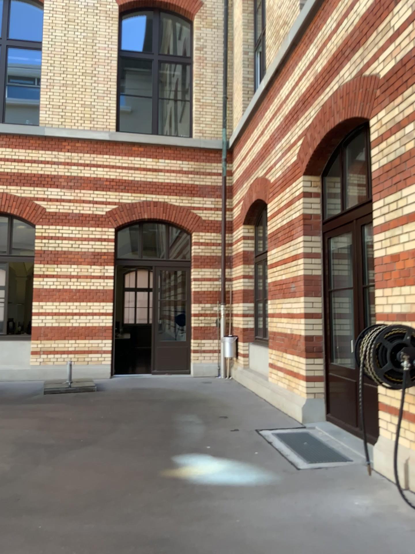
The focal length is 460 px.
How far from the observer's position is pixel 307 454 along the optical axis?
430 cm

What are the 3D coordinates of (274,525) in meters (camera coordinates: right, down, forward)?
(0.42, 1.60, 2.93)

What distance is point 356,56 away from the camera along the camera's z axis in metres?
4.55

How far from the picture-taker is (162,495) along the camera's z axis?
3.43 metres

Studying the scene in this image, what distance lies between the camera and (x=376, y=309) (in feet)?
13.6

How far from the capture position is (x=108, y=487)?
3605mm

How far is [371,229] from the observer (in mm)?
4168

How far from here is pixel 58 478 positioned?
379 cm

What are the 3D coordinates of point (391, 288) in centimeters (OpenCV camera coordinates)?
(157, 11, 395)

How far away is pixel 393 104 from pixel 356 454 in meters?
3.15

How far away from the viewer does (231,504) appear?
10.6ft

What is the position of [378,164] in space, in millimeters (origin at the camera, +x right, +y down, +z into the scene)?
(1501, -979, 4051)

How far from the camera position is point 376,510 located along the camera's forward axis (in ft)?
10.2

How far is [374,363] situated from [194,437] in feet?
7.79
